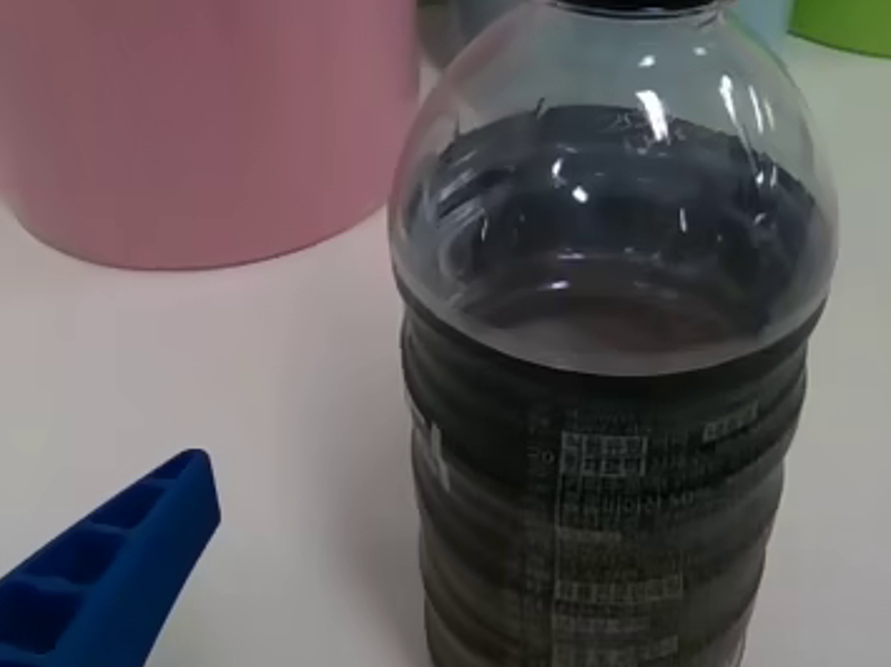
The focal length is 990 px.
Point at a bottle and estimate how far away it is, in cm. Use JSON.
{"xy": [611, 257], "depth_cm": 12.6}
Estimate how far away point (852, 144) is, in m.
0.409
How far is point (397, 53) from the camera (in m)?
0.341
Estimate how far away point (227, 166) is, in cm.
30.6
